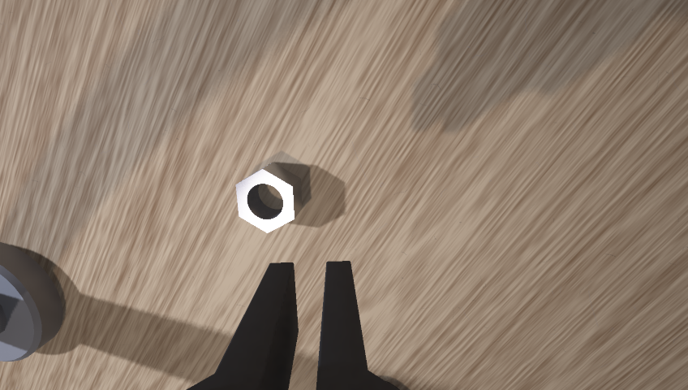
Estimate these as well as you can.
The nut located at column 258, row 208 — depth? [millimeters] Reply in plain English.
Looking through the camera, the nut located at column 258, row 208 is about 214 mm away.
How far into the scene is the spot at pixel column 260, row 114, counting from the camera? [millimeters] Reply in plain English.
The camera is separated from the spot at pixel column 260, row 114 by 206 mm.
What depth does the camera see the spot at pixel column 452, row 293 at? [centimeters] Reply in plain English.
Along the camera's viewing axis, the spot at pixel column 452, row 293 is 22.2 cm out.
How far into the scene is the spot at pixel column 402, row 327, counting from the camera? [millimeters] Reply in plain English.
The distance from the camera to the spot at pixel column 402, row 327 is 234 mm.
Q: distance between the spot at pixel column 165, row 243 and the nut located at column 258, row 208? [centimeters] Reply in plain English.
The distance from the spot at pixel column 165, row 243 to the nut located at column 258, row 208 is 7.6 cm.
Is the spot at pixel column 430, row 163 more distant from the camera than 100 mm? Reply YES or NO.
YES
